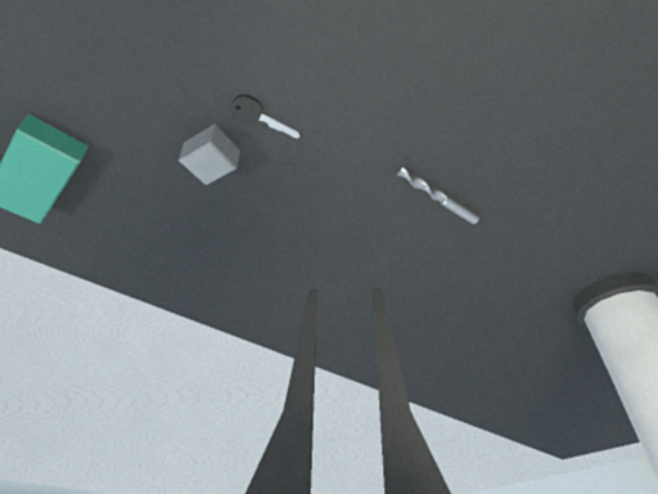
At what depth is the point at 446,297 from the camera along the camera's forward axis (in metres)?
0.496

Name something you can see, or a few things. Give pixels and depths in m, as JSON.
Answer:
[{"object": "block", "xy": [210, 155], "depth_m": 0.304}, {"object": "key", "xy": [255, 115], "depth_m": 0.304}]

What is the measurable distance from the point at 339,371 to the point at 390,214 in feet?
1.081

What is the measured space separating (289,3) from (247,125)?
0.295ft

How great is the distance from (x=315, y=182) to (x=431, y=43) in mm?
136

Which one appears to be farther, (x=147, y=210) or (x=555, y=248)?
(x=555, y=248)

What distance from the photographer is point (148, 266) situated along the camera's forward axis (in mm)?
436

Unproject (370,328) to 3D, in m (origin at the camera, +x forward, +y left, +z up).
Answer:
(0.544, -0.053, -0.103)

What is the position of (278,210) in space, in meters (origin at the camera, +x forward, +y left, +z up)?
(0.380, 0.045, 0.032)

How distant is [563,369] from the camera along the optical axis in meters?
0.658

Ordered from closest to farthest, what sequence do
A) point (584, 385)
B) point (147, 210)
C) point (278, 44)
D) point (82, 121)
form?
point (278, 44) < point (82, 121) < point (147, 210) < point (584, 385)

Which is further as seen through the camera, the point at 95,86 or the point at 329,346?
the point at 329,346

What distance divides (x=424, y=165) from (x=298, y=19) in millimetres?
147

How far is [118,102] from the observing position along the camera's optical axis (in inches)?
11.68

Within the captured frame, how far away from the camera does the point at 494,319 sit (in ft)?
1.760

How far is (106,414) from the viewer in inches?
98.16

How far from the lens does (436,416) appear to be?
8.789 feet

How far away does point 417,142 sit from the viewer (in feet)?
1.081
